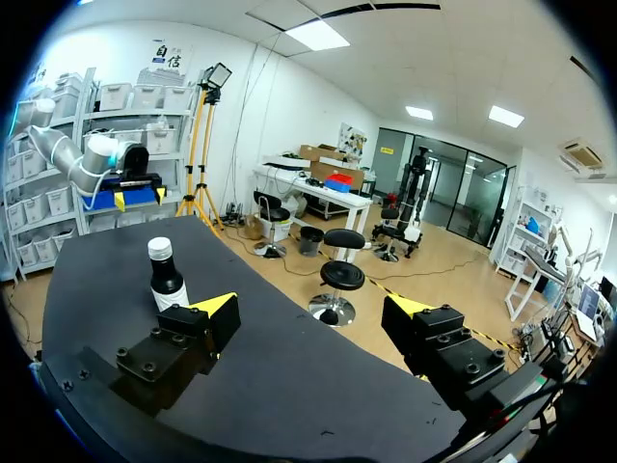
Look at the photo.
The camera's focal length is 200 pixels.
**Estimate depth: point x=218, y=69. Measure in feet.**
Approximately 4.0ft

**Estimate depth: point x=182, y=80. Measure in feet.**
Approximately 4.9ft

**Estimate depth: point x=331, y=227. Measure in feet.**
Approximately 10.5ft

**Estimate depth: point x=307, y=233. Measure in feet.**
Approximately 7.3ft

**Estimate depth: point x=179, y=107. Measure in feet.**
Approximately 4.4ft

**Estimate depth: point x=247, y=78. Measure in feet.**
Approximately 6.7ft

**Quick sanity check: point x=326, y=221 more than 20ft out from the camera?**
No

